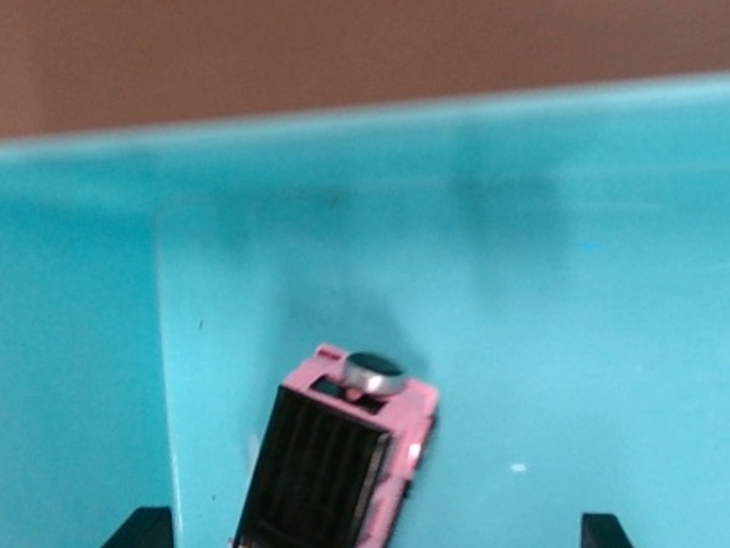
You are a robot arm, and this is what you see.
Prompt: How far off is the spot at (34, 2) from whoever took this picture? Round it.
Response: ~0.31 m

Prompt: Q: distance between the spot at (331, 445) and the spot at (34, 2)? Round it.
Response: ~0.24 m

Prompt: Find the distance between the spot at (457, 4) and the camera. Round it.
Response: ~0.25 m

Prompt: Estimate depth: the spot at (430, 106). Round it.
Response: ~0.26 m

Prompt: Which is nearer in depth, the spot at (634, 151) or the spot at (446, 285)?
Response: The spot at (634, 151)

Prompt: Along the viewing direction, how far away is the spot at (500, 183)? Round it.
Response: ~0.25 m

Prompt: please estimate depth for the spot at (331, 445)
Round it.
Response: ~0.22 m

